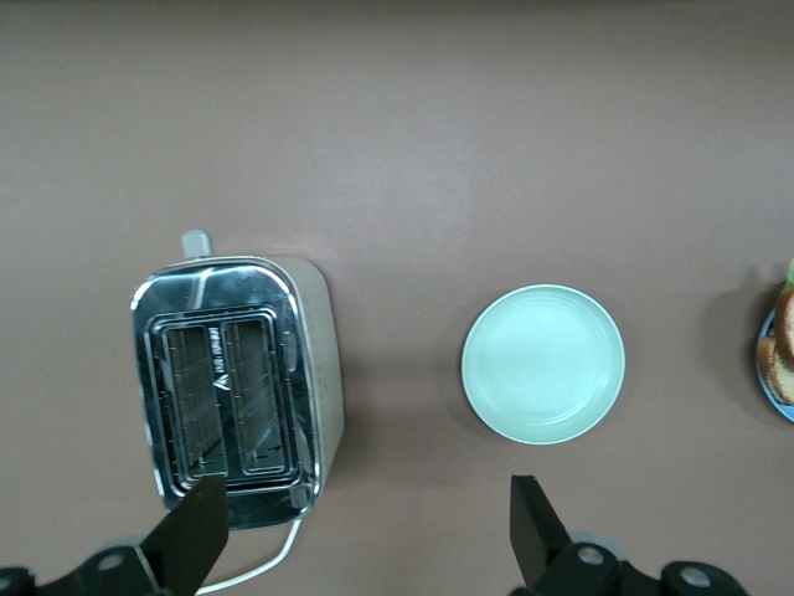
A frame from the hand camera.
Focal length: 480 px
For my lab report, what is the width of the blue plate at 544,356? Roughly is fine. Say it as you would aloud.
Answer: twenty centimetres
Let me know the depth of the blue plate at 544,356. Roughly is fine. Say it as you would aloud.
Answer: sixty centimetres
